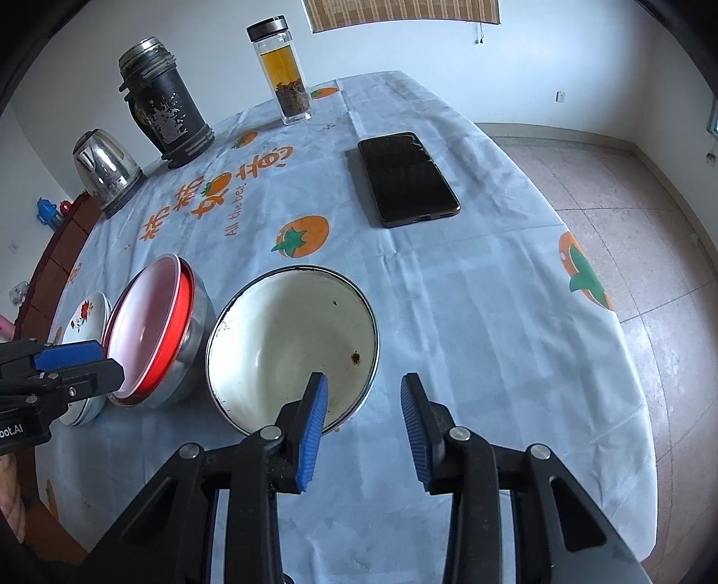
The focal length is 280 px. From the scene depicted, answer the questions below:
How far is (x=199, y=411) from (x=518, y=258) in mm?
290

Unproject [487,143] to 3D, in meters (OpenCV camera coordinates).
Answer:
(0.162, -0.213, 0.282)

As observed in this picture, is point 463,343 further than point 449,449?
Yes

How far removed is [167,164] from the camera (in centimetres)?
50.6

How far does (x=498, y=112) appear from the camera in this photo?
1471 mm

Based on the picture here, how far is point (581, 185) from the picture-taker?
1300 mm

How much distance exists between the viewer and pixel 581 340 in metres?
0.158

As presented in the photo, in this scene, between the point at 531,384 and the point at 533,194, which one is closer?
the point at 531,384

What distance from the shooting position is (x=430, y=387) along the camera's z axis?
16.8 cm

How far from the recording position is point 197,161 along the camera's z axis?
435 mm

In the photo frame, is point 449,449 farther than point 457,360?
No

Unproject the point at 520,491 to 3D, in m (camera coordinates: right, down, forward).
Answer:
(0.046, 0.052, 0.057)

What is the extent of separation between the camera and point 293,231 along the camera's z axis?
0.846ft

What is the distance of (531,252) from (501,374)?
0.365 ft

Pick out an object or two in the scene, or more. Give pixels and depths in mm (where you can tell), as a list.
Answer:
- metal bowl [197,331]: 159 mm
- steel kettle [105,169]
- glass tea bottle [284,73]
- black flask [163,107]
- black phone [406,177]: 258 mm
- printed tablecloth [471,314]: 185 mm

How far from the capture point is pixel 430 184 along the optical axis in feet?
0.810

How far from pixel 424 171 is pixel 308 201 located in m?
0.127

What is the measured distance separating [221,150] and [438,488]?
1.964 feet
